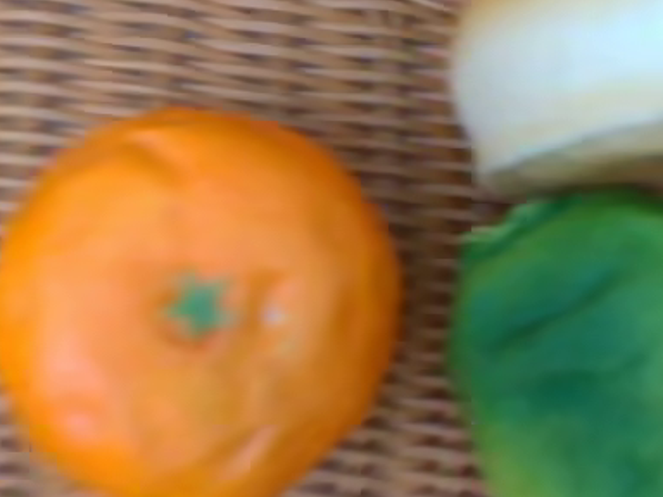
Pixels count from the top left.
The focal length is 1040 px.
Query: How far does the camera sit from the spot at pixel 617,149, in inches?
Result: About 6in from the camera.
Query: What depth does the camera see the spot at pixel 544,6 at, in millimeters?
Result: Approximately 160mm.
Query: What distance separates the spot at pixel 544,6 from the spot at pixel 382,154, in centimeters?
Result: About 7cm, straight-line.
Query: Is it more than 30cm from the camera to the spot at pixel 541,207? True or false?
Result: False.
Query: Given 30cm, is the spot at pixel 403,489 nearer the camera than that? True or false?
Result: True.
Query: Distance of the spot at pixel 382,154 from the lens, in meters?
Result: 0.22m.
